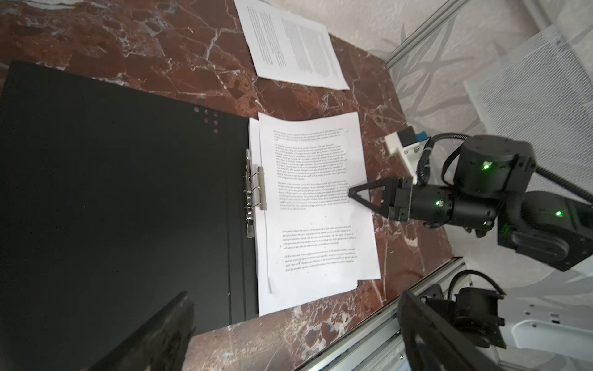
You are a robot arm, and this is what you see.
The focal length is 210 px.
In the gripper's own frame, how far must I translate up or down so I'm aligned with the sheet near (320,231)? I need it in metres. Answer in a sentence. Move 0.163m down.
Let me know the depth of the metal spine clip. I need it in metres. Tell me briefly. Depth: 0.339m.
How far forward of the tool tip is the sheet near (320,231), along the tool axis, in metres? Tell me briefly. 0.256m forward.
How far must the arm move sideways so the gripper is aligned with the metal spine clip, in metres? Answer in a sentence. It comes to 0.070m left.
